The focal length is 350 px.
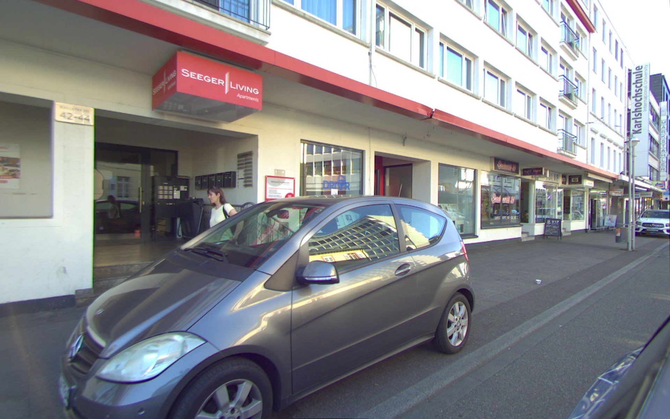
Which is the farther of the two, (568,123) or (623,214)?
(623,214)

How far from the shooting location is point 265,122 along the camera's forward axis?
6.72 metres

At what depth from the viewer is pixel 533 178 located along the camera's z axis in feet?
54.6

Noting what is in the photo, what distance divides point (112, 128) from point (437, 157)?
29.1 feet

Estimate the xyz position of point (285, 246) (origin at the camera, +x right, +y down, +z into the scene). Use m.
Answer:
(-0.51, 0.45, 3.97)

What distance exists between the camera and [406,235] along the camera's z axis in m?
3.74

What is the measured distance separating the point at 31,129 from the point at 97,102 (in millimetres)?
2136

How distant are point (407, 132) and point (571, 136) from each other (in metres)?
16.6

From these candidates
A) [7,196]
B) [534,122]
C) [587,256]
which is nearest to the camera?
[7,196]

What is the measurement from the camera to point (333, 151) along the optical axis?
379 inches

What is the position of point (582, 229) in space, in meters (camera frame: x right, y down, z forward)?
(15.86, 1.44, 21.78)

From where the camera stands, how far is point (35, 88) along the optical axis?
176 inches

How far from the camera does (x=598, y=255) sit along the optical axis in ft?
37.0

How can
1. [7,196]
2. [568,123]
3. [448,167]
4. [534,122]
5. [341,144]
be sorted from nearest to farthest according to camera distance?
[7,196] < [341,144] < [448,167] < [534,122] < [568,123]

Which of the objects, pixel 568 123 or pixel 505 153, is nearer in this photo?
pixel 505 153

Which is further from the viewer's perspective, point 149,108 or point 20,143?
point 20,143

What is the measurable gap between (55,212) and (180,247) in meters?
2.77

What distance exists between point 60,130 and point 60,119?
0.13m

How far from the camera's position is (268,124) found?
267 inches

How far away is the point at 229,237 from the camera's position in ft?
9.71

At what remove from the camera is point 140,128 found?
336 inches

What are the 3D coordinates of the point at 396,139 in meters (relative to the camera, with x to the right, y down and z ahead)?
(1.81, -1.72, 9.45)

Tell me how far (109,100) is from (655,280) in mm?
11031
